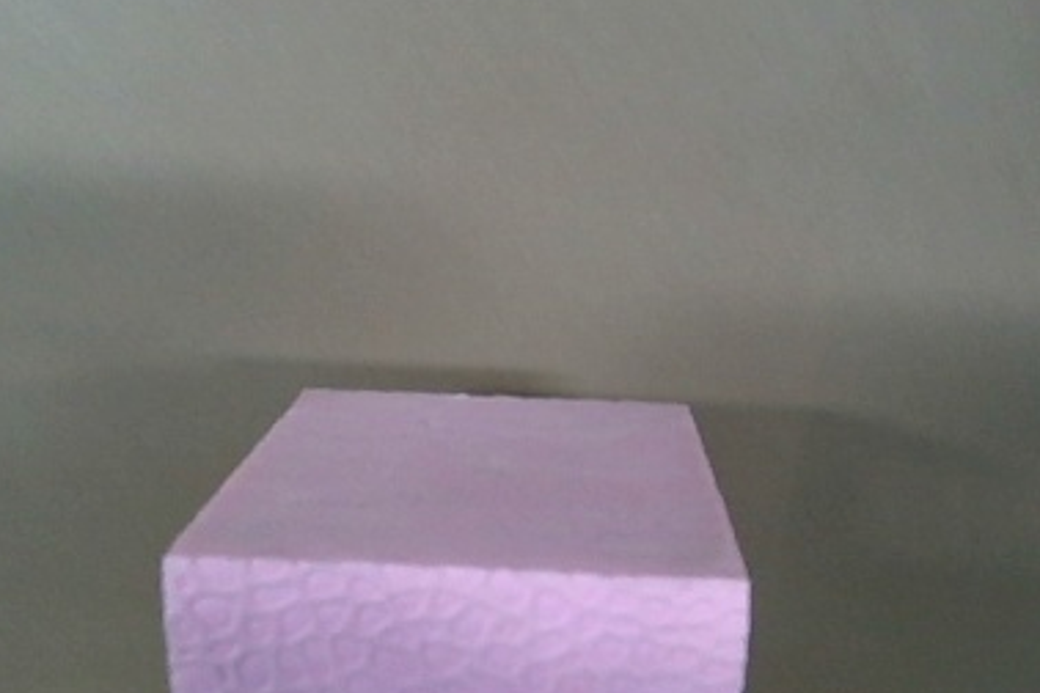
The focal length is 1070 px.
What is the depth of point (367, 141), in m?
0.208
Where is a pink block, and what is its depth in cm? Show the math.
Location: (463, 595)
Edges: (167, 594), (747, 616)
Size in pixels = sqrt((747 - 167)^2 + (616 - 594)^2) = 580 px
Physical size: about 5.9 cm
Depth = focal length * physical size / size in pixels = 1070 * 5.9 / 580 = 10.9 cm
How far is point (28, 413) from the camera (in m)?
0.216
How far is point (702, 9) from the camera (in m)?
0.204
